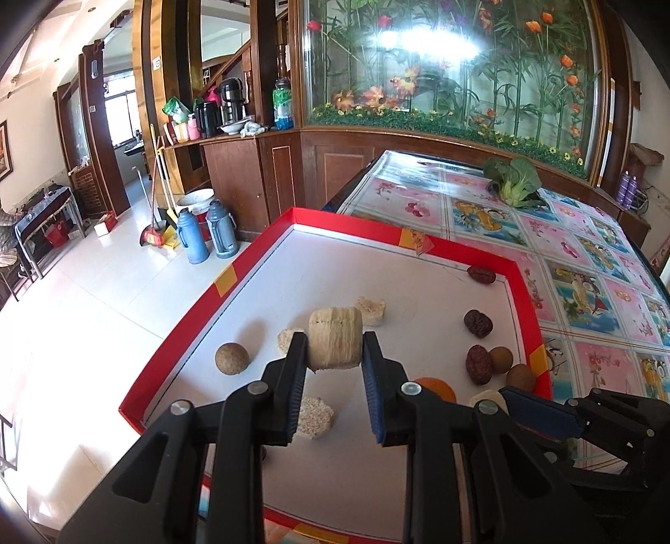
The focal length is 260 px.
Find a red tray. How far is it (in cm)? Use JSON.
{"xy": [201, 310], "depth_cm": 17.5}
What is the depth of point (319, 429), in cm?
11.9
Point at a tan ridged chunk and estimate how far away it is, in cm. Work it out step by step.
Position in the image: (335, 338)
Endpoints: (335, 306), (335, 369)
Size in pixels = 369 - 306 = 63 px
True size ~ 2.8 cm
Distance from the camera = focal length * true size / size in pixels = 260 * 2.8 / 63 = 11.6 cm
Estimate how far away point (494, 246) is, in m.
0.298
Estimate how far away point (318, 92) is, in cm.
116.3
